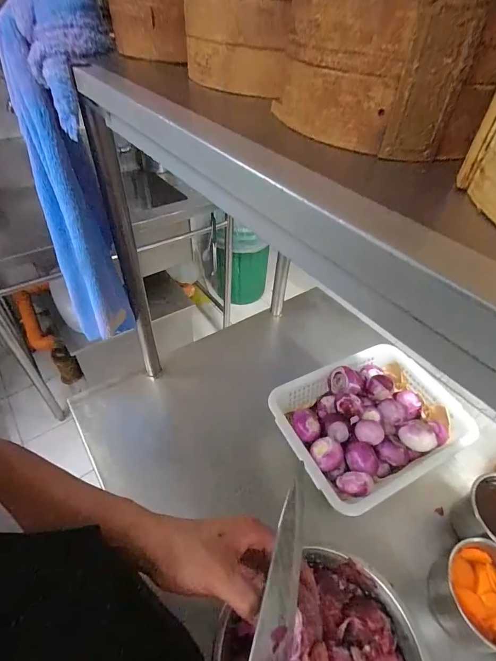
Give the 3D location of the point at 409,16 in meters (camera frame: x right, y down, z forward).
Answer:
(0.064, -0.123, 0.136)

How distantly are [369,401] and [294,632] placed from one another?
1.414ft

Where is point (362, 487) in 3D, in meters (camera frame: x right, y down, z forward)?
(0.169, 0.233, 0.512)

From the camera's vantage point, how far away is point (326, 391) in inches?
26.52

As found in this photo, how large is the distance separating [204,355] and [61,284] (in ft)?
2.242

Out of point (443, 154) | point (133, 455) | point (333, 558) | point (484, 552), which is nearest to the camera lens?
point (443, 154)

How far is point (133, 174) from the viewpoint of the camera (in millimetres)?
1702

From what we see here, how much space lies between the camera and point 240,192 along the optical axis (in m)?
0.165

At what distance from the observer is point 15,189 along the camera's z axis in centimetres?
129.3

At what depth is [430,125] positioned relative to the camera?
0.156 metres

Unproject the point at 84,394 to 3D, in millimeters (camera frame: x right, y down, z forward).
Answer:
(-333, 130, 706)

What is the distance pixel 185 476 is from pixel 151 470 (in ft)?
0.216

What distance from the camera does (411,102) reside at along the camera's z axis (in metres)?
0.151

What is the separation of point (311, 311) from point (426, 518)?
0.517 metres

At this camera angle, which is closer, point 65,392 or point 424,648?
point 424,648

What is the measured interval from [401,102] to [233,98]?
151mm

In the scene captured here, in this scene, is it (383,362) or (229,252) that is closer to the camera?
(383,362)

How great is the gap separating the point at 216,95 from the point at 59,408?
1.762m

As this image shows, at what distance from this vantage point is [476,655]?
19.06 inches

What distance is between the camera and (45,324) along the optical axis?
178.2 centimetres

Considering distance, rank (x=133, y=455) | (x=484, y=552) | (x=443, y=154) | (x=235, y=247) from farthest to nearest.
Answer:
(x=235, y=247)
(x=133, y=455)
(x=484, y=552)
(x=443, y=154)

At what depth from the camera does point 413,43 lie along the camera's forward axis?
0.457ft

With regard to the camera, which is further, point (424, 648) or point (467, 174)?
point (424, 648)
